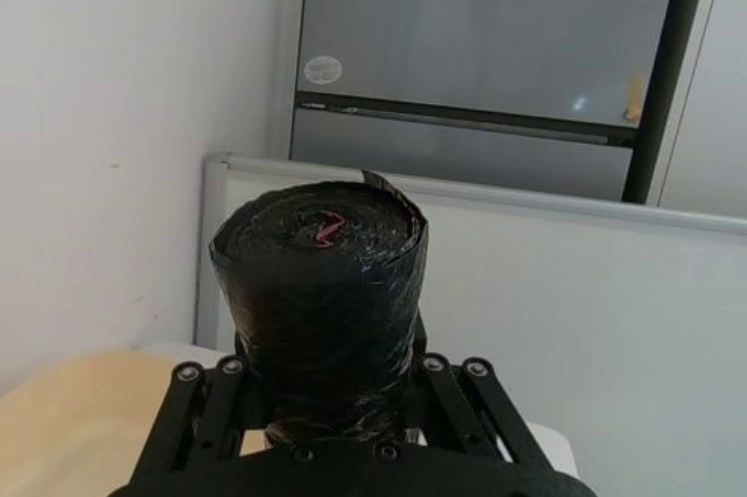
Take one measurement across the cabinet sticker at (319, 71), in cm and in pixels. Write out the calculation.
True size: about 7.7 cm
Opposite edges: (303, 71), (342, 71)
Apparent size = 342 - 303 = 39 px
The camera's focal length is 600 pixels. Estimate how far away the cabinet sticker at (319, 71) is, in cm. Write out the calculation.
Distance = focal length * true size / apparent size = 600 * 7.7 / 39 = 118.5 cm
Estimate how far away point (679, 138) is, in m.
1.035
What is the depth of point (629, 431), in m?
0.858
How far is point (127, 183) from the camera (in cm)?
66.7
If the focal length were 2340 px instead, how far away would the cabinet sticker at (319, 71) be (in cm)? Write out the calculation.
Distance = focal length * true size / apparent size = 2340 * 7.7 / 39 = 462.0 cm
